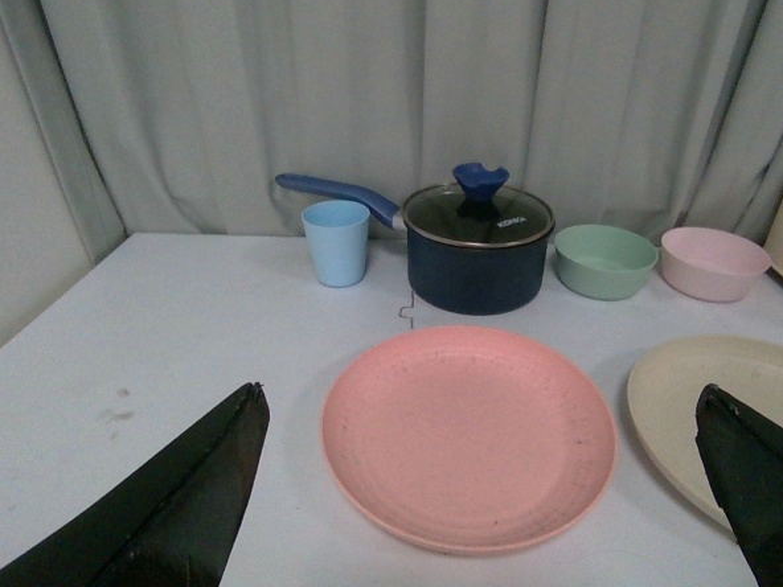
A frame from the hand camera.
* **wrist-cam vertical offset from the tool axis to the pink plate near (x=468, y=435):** Down 0.256 m.
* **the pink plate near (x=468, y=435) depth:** 0.429 m.
